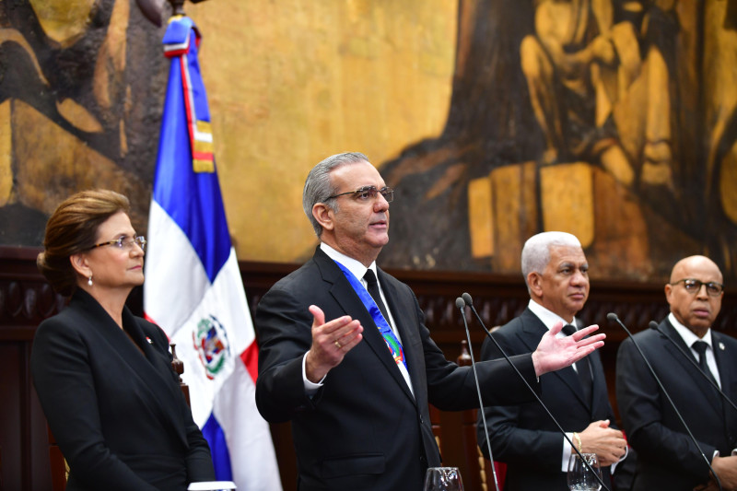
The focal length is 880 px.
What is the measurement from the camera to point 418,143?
22.7ft

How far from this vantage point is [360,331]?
2.45 m

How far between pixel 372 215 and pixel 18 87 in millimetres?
2545

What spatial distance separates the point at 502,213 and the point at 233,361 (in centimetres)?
353

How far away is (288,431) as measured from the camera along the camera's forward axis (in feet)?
18.1

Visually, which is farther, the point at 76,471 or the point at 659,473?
the point at 659,473

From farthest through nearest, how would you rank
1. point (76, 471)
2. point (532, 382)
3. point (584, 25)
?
point (584, 25), point (532, 382), point (76, 471)

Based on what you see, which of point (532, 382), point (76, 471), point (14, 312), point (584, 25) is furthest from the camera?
point (584, 25)

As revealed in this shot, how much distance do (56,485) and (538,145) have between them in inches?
217

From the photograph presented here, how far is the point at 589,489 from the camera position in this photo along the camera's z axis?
8.98ft

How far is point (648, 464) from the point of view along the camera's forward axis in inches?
185

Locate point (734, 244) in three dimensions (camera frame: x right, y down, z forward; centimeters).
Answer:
(383, -1, 919)

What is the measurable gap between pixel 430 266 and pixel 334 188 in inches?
146

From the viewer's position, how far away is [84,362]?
9.05 ft

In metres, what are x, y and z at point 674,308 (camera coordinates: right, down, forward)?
(1.79, 0.37, 5.15)

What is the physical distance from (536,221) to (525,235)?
199 millimetres

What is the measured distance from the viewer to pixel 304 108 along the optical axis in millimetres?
6195

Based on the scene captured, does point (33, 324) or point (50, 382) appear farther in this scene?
point (33, 324)

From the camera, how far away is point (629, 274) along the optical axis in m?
8.35

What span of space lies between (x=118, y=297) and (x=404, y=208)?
3933 mm

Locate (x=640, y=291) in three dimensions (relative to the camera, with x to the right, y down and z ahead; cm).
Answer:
(254, 43, 820)

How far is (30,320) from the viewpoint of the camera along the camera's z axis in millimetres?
4465

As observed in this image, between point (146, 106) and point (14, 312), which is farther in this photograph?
point (146, 106)
